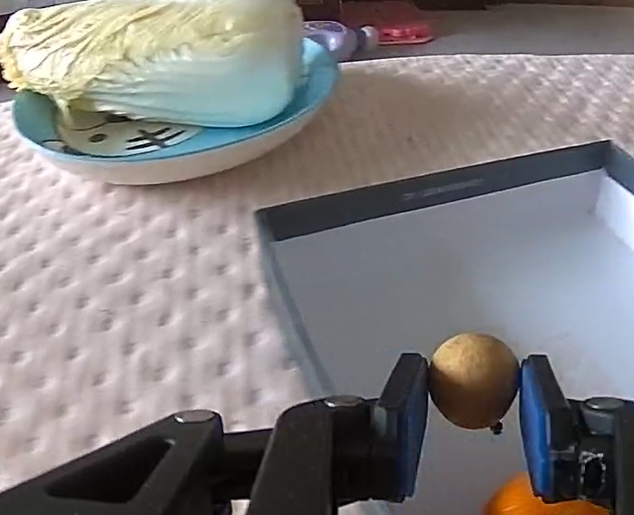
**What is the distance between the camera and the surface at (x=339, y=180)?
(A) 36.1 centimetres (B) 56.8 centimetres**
A

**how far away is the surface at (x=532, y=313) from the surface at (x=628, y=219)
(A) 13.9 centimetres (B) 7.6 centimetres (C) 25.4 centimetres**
B

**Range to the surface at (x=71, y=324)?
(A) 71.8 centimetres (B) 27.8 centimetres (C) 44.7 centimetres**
B

